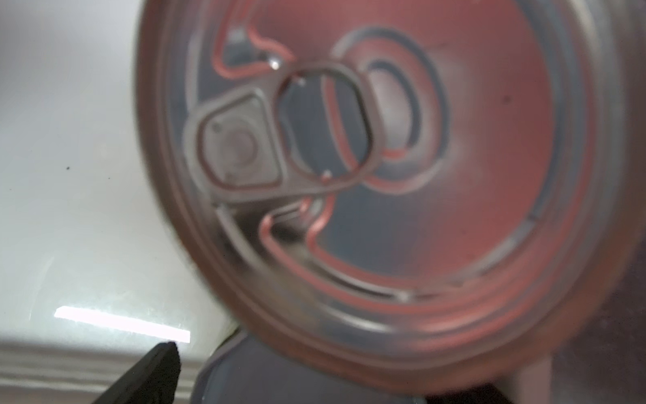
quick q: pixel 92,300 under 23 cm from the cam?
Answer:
yes
